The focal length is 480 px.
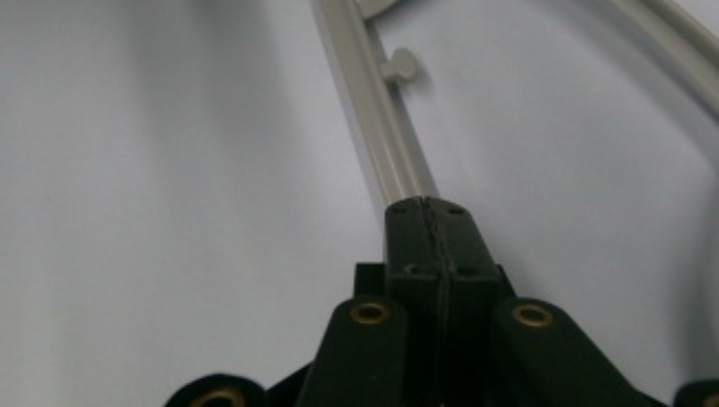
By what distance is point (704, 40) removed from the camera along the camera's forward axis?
0.140 meters

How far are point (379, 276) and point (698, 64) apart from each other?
0.413 ft

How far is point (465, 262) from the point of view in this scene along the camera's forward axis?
3.08 inches

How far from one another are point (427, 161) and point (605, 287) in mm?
68

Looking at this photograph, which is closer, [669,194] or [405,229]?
[405,229]

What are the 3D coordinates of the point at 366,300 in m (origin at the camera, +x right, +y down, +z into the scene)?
(0.001, 0.015, 0.074)

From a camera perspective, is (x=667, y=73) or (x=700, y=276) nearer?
(x=700, y=276)

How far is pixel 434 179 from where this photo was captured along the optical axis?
0.161 meters

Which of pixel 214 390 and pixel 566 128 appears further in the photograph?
pixel 566 128

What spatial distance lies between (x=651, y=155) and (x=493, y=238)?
0.052m

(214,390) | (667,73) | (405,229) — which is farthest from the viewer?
(667,73)

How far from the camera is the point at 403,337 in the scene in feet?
0.212

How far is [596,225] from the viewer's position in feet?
0.438

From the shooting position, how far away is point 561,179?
145 mm

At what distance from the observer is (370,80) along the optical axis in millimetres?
164

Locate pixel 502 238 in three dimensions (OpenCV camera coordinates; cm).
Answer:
(4.4, 1.1, 14.5)

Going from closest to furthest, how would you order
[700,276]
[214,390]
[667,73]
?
[214,390], [700,276], [667,73]

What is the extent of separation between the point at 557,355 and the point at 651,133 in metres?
0.109

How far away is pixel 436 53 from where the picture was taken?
172 mm

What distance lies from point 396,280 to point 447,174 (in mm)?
92

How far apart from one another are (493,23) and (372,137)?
6.3 centimetres

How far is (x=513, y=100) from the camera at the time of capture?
161 mm

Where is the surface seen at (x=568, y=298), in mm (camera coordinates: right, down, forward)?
(57, 26, 128)
